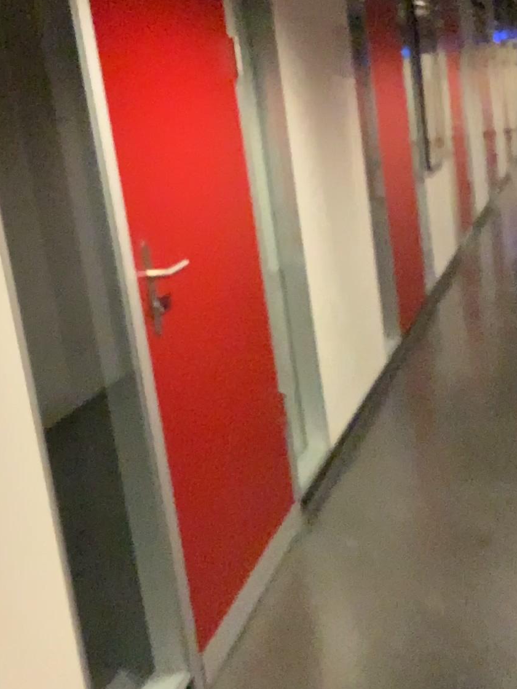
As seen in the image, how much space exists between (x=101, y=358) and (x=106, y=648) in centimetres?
90

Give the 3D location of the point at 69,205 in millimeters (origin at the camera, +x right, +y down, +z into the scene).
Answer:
(-419, -308, 2190)

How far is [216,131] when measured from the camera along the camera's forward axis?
287cm

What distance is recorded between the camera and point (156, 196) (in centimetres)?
241

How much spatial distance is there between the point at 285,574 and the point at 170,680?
644mm

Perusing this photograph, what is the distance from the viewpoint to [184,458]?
2.49 m

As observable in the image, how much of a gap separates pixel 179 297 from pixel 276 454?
902mm

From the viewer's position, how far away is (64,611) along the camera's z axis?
1.87 meters

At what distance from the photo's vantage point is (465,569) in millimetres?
2936

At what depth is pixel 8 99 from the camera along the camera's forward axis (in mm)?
3808

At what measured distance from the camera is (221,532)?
2.71 m

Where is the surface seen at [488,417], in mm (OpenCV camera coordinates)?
(963, 305, 4171)

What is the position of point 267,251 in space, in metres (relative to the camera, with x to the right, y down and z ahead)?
(0.03, -0.32, 3.37)

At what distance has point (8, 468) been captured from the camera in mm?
1731

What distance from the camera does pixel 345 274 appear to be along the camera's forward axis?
4.27 m
